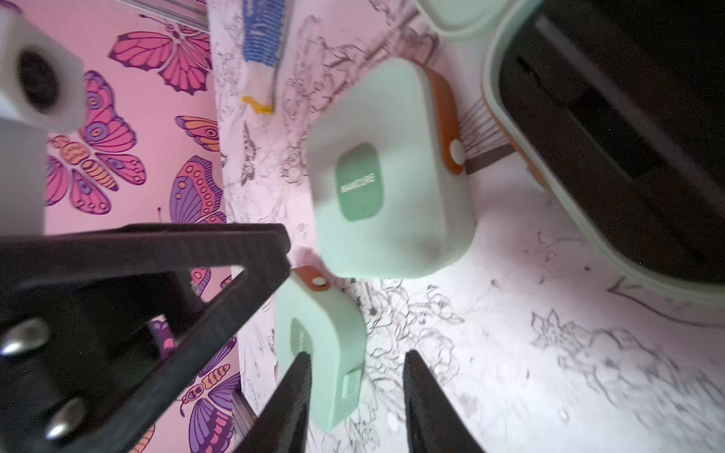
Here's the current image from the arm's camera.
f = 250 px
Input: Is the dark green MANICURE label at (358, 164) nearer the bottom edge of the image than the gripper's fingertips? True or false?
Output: False
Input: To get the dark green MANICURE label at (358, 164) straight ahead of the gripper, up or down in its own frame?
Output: Up
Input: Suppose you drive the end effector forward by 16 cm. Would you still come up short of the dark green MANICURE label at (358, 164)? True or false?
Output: False
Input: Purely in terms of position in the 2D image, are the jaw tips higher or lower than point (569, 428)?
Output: Higher
